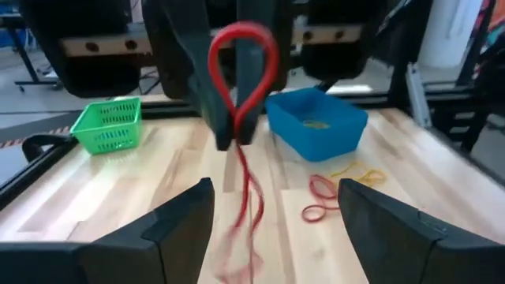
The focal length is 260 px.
- side-to-side offset of the blue basket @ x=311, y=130 from fingertips
In cm, please. Leave out the unit. Count right as positive.
= 7.7
- Going 20 cm along the direction the fingers point: short of the blue basket still? Yes or no?
= yes
